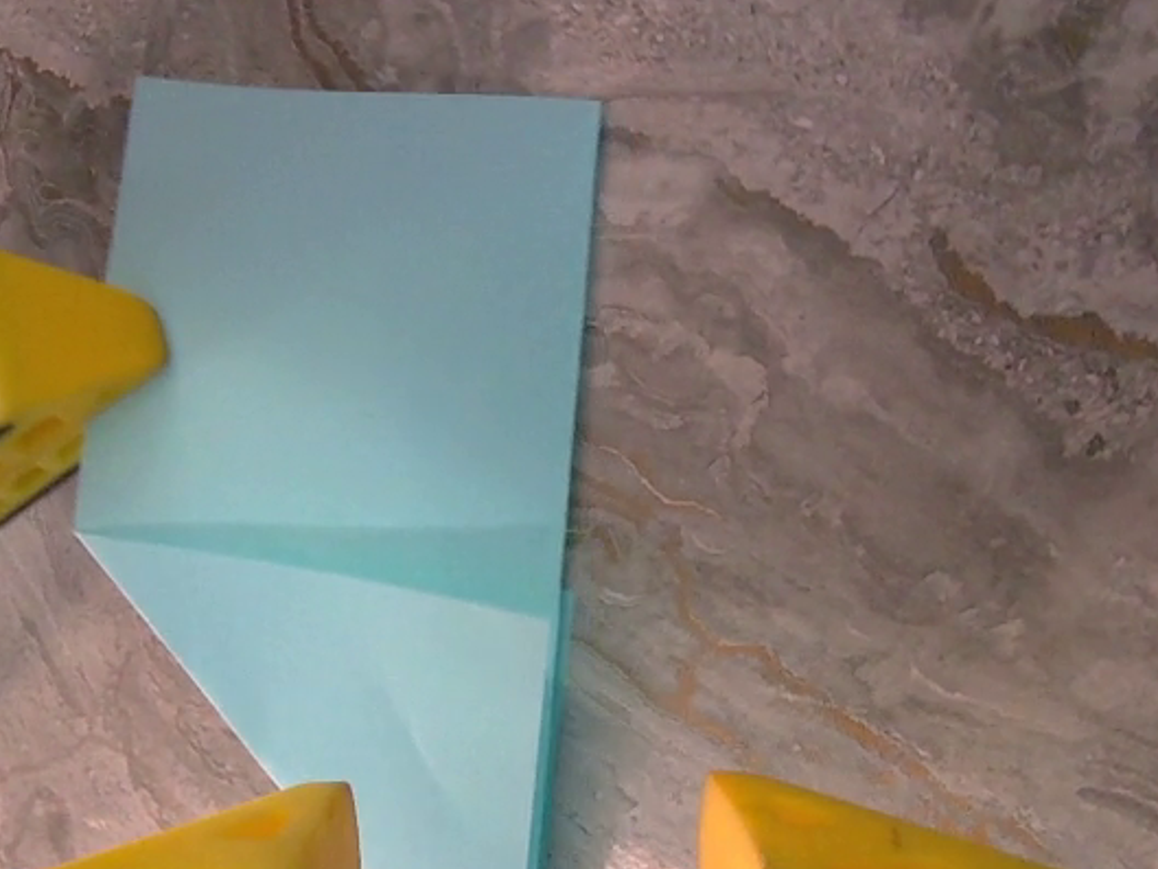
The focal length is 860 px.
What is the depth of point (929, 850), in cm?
7.2
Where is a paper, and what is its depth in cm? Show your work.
Pixel: (325, 504)
Edge pixels: (81, 530), (561, 562)
Span in pixels = √((561 - 81)² + (562 - 530)²) = 481 px
Real span ≈ 10.1 cm
Depth = focal length × real span / span in pixels = 860 × 10.1 / 481 = 18.1 cm
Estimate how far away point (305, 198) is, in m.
0.192
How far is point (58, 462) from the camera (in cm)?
18.2
